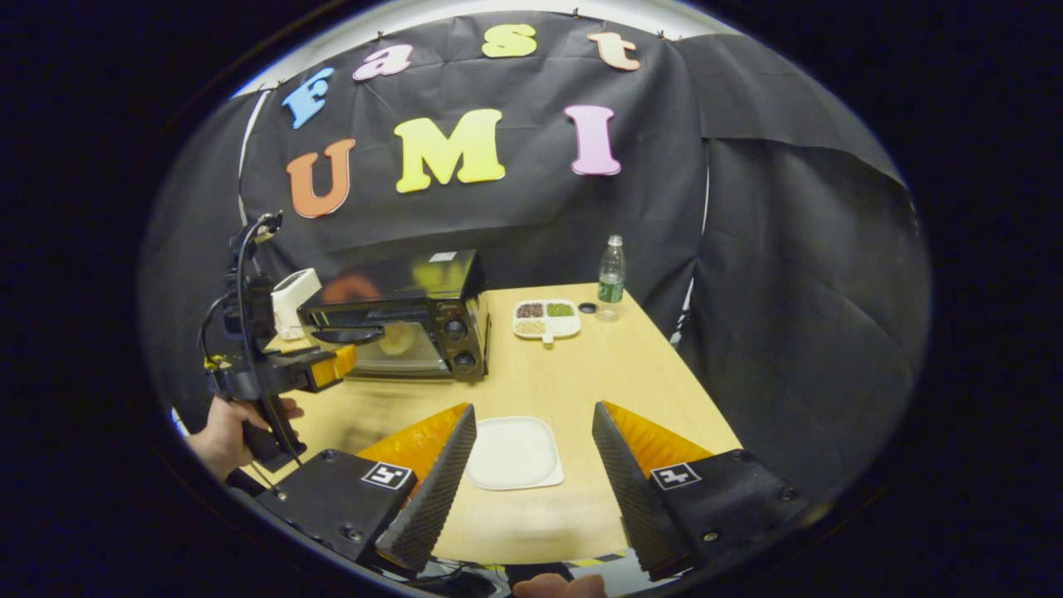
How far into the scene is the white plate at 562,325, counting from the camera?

59.2 cm

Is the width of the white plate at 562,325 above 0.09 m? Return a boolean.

True

